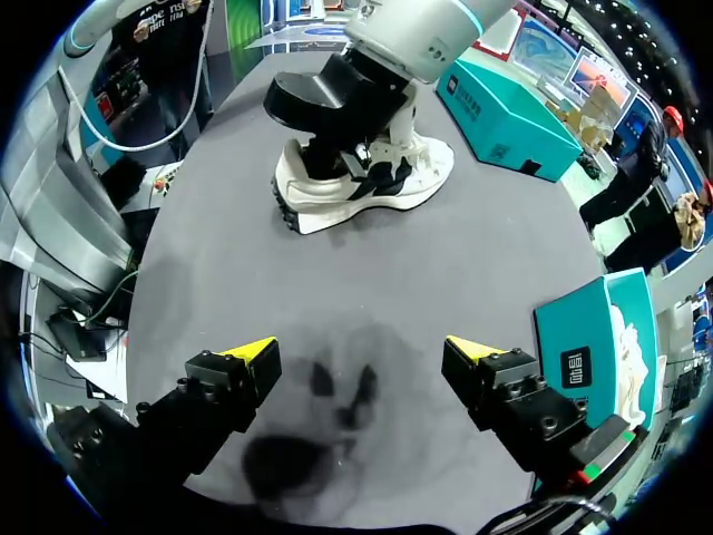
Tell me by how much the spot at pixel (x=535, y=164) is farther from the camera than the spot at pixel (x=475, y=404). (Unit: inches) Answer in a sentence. The spot at pixel (x=535, y=164) sits 13.7 inches further back.
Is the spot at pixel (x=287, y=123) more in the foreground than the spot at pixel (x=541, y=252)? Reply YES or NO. YES.
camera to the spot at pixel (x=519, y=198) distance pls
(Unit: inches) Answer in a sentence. It's 16.1 inches away.
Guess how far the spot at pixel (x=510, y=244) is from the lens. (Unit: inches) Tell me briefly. Around 13.7 inches.
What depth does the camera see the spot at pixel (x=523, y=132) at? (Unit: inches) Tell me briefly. 13.6 inches, roughly.
